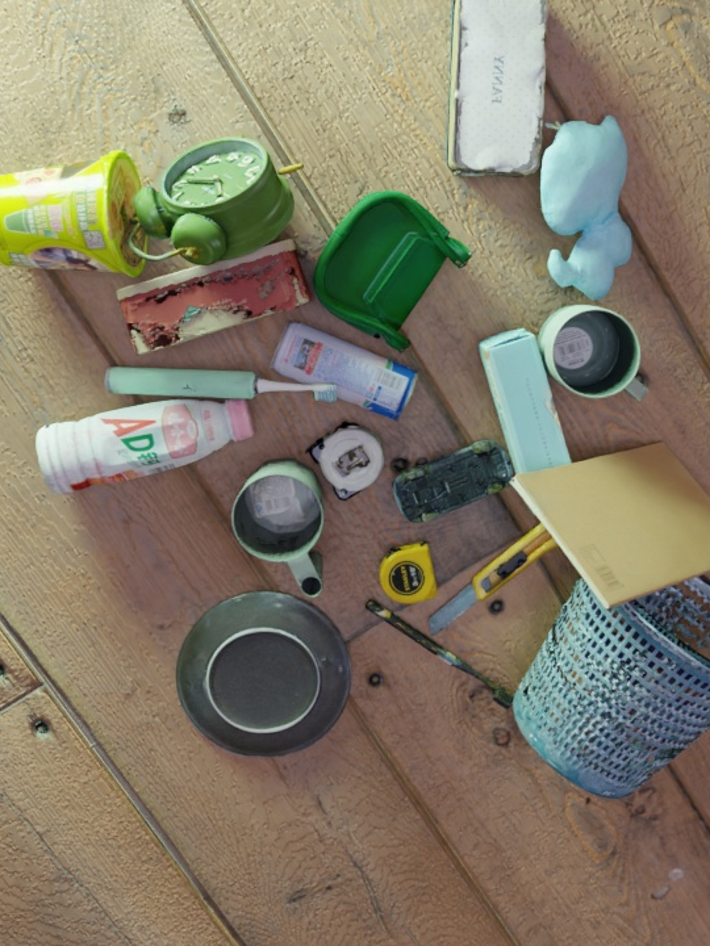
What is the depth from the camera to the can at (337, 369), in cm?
115.4
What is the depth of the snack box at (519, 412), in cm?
116.6
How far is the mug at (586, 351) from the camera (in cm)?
114.3
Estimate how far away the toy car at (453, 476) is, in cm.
119.2
